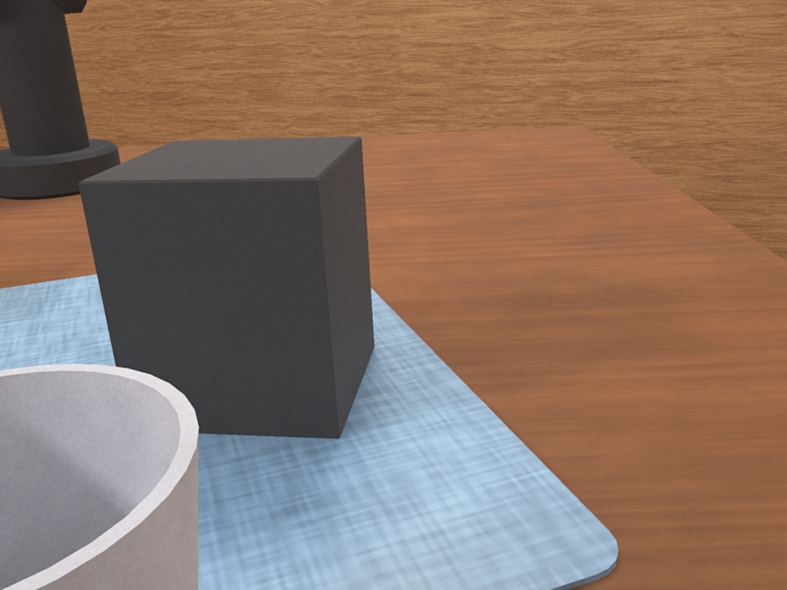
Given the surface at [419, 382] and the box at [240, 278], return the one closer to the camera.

box at [240, 278]

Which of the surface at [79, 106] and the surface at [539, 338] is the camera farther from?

surface at [79, 106]

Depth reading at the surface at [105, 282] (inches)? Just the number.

10.2

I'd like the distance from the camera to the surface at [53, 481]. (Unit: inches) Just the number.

6.3

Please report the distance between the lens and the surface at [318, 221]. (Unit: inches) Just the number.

9.5

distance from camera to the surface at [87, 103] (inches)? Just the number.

134.3

